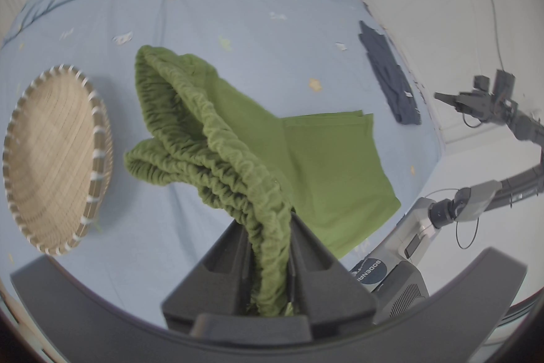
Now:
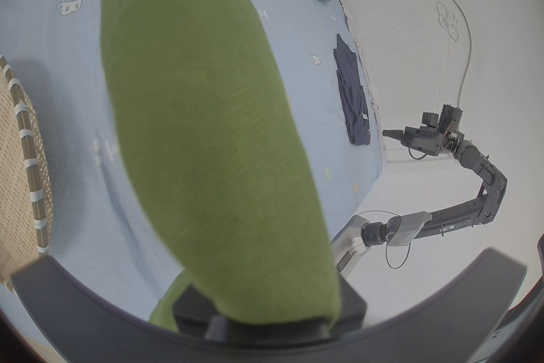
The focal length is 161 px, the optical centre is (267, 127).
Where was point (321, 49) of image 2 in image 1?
[345, 37]
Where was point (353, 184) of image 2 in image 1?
[409, 166]
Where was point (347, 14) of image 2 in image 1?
[365, 1]
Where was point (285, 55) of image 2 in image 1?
[310, 47]
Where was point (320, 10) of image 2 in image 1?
[336, 3]
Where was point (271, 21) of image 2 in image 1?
[290, 21]
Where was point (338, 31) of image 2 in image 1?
[360, 18]
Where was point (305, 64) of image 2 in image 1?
[331, 52]
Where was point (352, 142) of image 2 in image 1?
[399, 121]
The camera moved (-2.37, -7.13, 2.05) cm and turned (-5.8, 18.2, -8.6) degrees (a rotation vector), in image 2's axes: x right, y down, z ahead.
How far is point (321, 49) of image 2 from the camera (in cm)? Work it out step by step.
Same point in image 1: (345, 37)
Lens distortion: too large to triangulate
Depth ≈ 52.2 cm
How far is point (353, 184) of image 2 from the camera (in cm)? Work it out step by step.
Same point in image 1: (409, 166)
Lens distortion: too large to triangulate
Depth ≈ 53.3 cm
